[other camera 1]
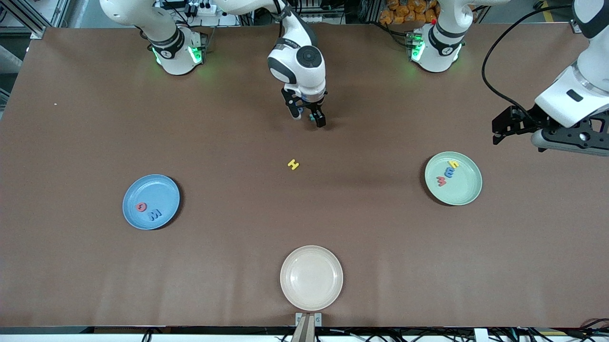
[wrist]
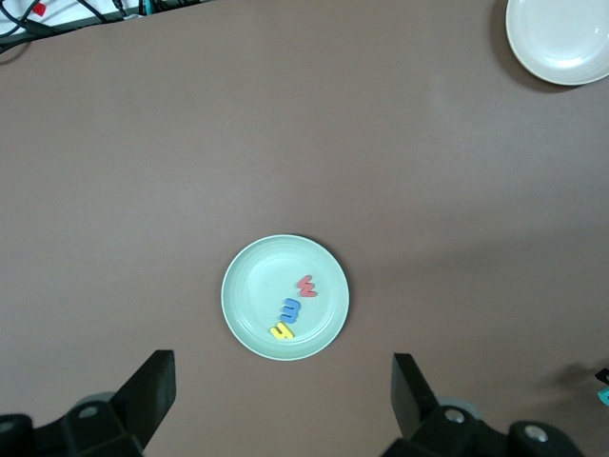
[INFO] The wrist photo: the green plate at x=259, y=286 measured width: 20.0 cm
